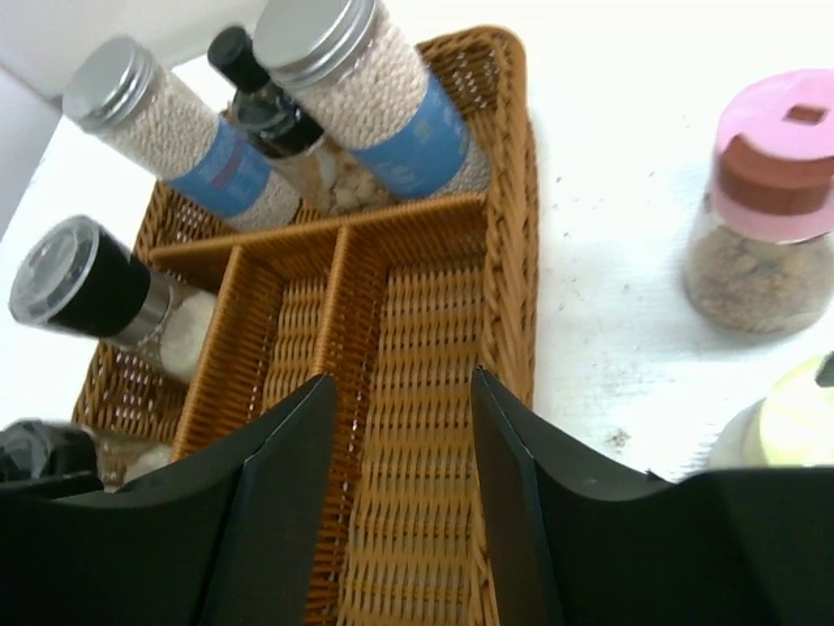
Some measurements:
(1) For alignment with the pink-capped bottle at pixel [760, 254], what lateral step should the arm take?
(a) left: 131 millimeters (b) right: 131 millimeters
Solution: (b) right: 131 millimeters
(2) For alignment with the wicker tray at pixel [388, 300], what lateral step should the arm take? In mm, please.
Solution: left: 13 millimeters
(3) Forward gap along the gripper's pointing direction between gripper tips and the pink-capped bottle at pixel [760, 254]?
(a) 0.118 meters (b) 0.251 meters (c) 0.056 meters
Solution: (c) 0.056 meters
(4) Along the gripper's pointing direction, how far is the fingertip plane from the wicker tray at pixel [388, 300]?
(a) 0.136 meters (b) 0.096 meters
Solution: (a) 0.136 meters
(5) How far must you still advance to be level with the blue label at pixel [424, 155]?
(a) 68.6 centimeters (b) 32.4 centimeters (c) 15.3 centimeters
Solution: (c) 15.3 centimeters
